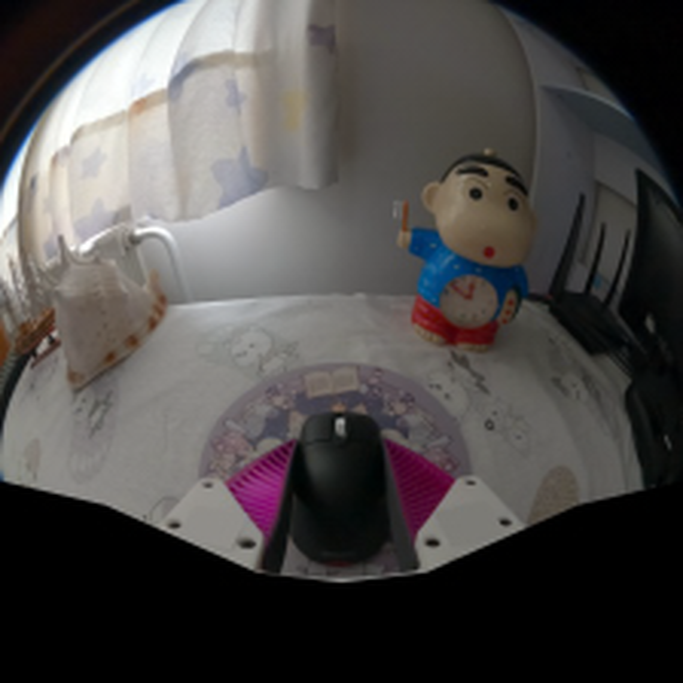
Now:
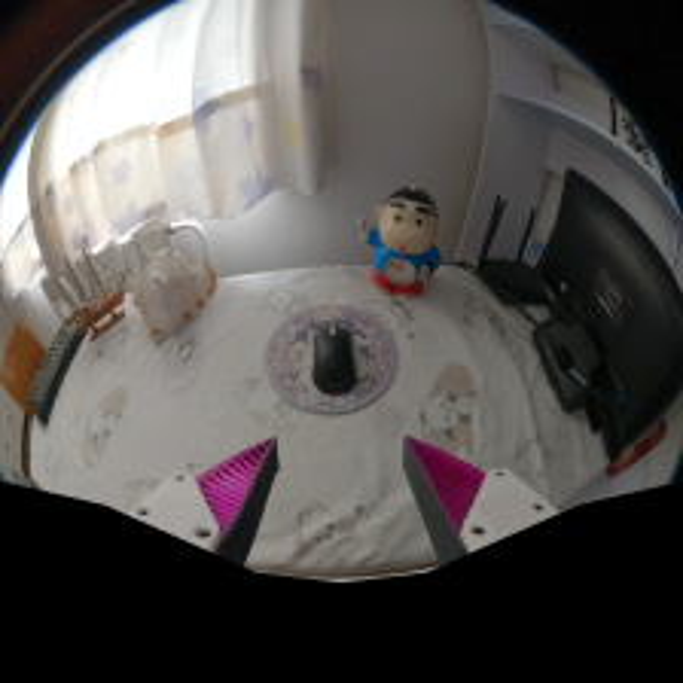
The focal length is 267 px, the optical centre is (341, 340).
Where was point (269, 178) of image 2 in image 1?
[261, 170]
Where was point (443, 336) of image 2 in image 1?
[537, 419]
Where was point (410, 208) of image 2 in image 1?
[496, 178]
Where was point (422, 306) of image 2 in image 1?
[498, 365]
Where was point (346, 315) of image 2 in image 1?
[368, 385]
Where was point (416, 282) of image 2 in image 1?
[492, 322]
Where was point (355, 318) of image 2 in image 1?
[386, 392]
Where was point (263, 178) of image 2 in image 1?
[252, 168]
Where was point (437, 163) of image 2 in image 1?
hidden
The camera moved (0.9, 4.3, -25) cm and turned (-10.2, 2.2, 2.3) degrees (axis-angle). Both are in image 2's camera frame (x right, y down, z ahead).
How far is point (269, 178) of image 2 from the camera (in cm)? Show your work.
Match in image 1: (261, 170)
Lens distortion: too large to triangulate
Estimated depth ≈ 59.8 cm
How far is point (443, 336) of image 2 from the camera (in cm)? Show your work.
Match in image 1: (537, 419)
Lens distortion: too large to triangulate
Estimated depth ≈ 48.8 cm
